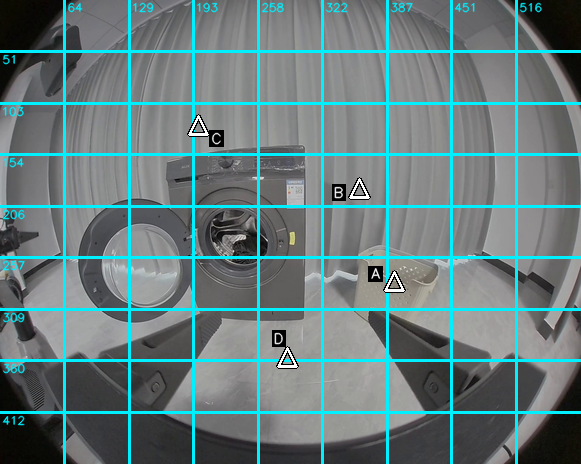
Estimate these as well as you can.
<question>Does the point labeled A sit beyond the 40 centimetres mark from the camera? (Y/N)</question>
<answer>Y</answer>
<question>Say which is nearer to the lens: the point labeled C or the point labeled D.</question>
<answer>the point labeled D</answer>
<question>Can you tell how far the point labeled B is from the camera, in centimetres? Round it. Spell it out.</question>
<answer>ninety-eight centimetres</answer>
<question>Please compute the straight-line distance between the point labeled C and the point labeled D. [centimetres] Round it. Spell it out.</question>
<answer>one hundred fifty-one centimetres</answer>
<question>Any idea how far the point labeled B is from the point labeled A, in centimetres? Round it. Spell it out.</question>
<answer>sixty-four centimetres</answer>
